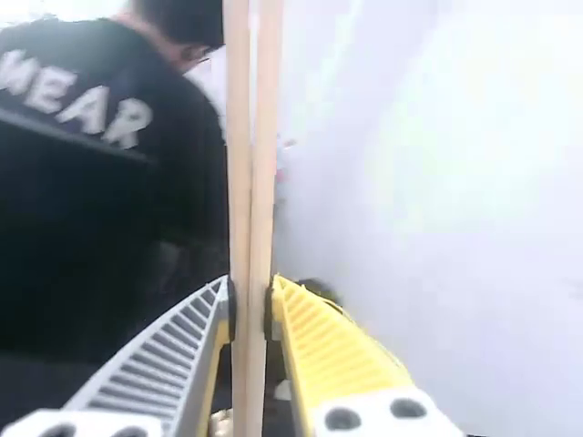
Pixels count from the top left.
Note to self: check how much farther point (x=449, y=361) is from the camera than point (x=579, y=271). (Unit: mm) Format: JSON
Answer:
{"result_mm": 176}
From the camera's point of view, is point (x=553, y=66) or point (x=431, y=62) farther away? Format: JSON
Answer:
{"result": "point (x=431, y=62)"}
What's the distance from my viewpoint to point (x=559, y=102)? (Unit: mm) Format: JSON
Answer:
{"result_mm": 686}
